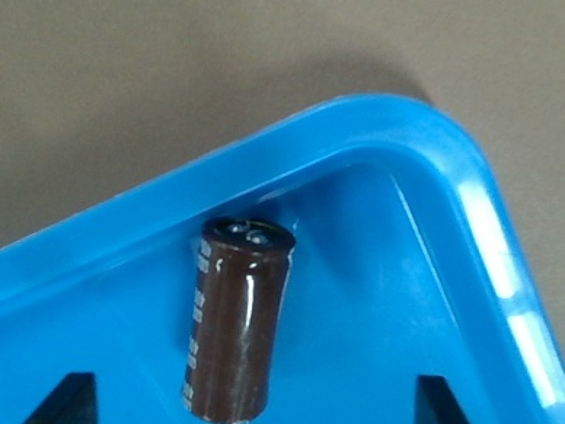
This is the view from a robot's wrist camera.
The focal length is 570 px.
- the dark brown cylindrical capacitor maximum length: 7 cm.
